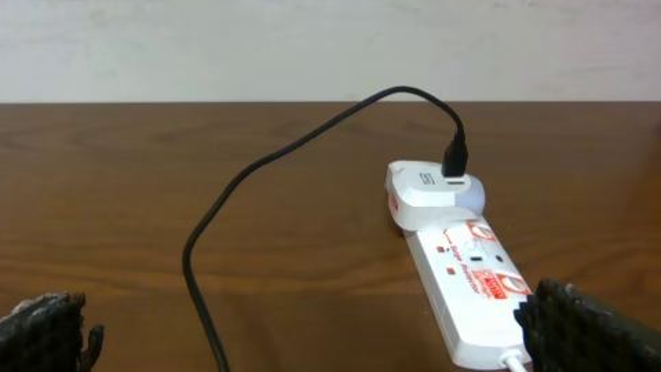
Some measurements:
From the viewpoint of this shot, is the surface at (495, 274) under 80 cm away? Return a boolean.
true

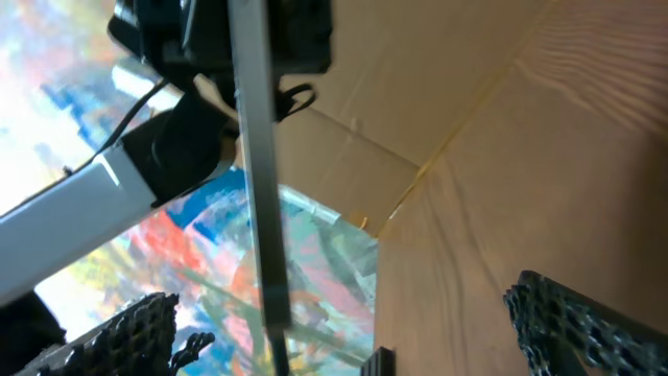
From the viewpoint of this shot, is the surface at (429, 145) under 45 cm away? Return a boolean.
false

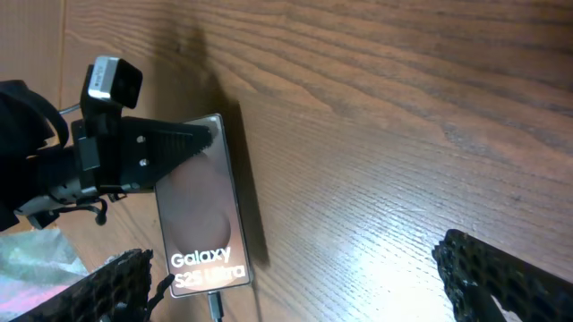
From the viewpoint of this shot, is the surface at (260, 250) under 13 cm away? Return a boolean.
false

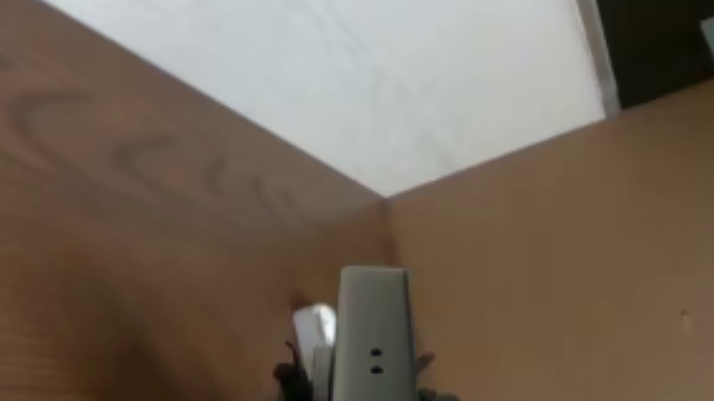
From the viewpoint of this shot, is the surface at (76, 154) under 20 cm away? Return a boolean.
false

